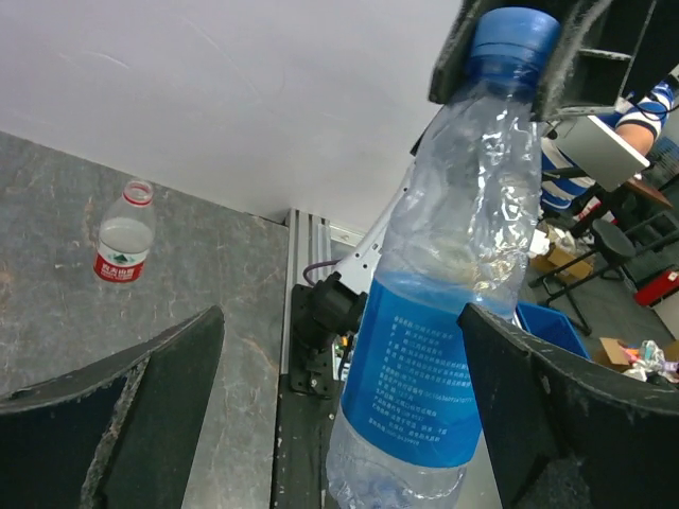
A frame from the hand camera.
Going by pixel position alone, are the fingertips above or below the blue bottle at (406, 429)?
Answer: above
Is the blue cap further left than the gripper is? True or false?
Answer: false
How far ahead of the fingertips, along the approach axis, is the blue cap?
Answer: 7.7 cm
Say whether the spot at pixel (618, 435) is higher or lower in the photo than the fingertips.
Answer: lower
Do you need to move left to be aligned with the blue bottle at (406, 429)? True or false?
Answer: false
